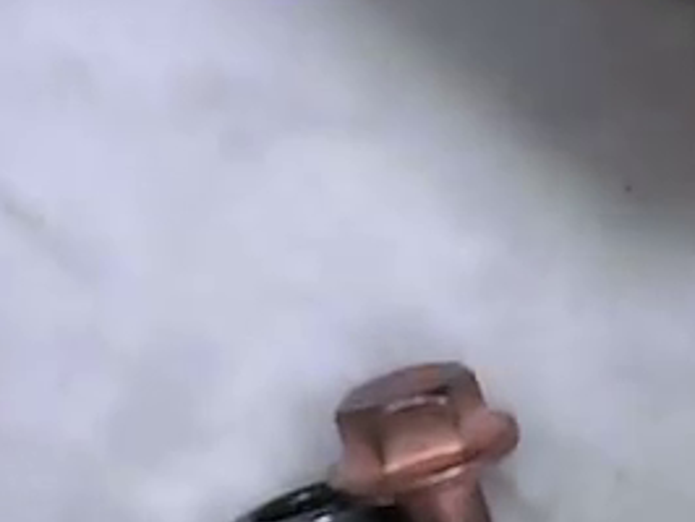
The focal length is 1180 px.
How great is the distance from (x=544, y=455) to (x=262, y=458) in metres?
0.032

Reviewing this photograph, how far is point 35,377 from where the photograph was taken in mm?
139

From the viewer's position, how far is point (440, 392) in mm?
115

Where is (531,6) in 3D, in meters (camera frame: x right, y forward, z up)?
(0.019, 0.126, 0.027)

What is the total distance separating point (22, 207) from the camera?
137mm

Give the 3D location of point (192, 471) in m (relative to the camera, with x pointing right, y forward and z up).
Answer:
(-0.018, 0.137, -0.024)

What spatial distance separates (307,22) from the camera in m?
0.130

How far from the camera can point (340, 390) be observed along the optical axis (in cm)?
13.3

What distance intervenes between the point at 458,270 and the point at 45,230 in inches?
1.81

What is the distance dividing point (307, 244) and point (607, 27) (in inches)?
1.56

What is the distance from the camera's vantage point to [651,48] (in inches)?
4.88

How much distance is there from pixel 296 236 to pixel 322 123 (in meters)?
0.012

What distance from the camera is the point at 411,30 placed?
12.8 cm

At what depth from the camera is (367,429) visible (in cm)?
11.5

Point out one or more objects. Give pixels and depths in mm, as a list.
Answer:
- copper bolt (424, 442): 113 mm
